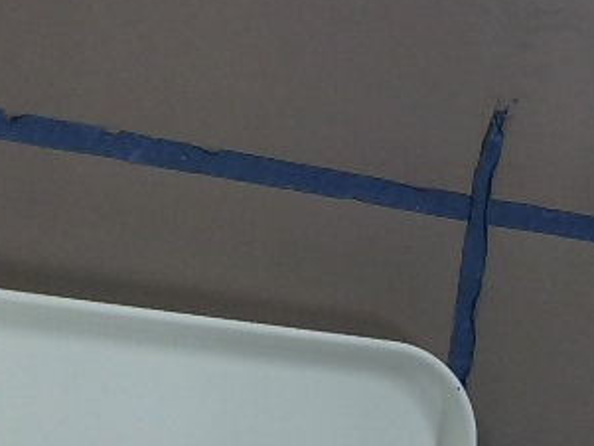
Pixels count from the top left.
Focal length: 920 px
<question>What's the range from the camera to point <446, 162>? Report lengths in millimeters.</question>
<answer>It's roughly 334mm from the lens.</answer>
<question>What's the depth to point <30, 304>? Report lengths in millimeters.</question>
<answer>Point <30, 304> sits about 300mm away.</answer>
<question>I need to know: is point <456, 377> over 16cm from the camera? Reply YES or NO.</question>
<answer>YES</answer>
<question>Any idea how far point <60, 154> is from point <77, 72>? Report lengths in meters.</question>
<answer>Approximately 0.028m.</answer>
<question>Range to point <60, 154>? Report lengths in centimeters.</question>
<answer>Maybe 31.2cm.</answer>
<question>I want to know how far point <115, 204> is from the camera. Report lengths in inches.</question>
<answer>It's 12.4in away.</answer>
